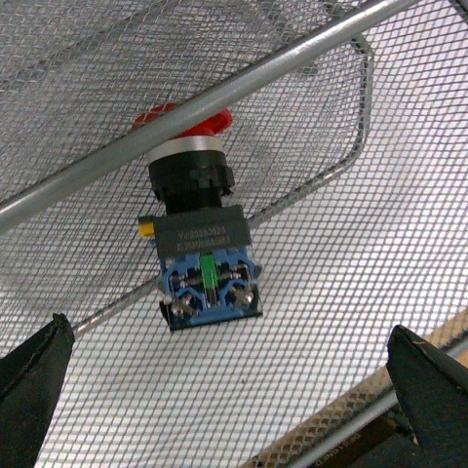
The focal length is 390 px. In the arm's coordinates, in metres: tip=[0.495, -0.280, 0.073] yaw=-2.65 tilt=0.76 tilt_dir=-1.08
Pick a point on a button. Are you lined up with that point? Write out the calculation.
Button: pixel (203, 254)
Going straight down, the gripper lands at: (212, 324)
Offset right in the picture ≈ -0.003 m
Offset up in the picture ≈ 0.023 m
Picture right, in the arm's axes = (cos(yaw), sin(yaw)) = (cos(-2.65), sin(-2.65)) = (-0.882, -0.472)
Picture up, in the arm's axes = (-sin(yaw), cos(yaw)) = (0.472, -0.882)
Move = offset right × picture right + offset up × picture up = -0.003 × (-0.882, -0.472) + 0.023 × (0.472, -0.882) = (0.014, -0.019) m
Goal = tip + move = (0.495, -0.280) + (0.014, -0.019) = (0.509, -0.299) m
Length of the move = √(0.014² + (-0.019)²) = 0.024 m
Lined up (within 0.02 m)? 0.024 ≥ 0.02, so no
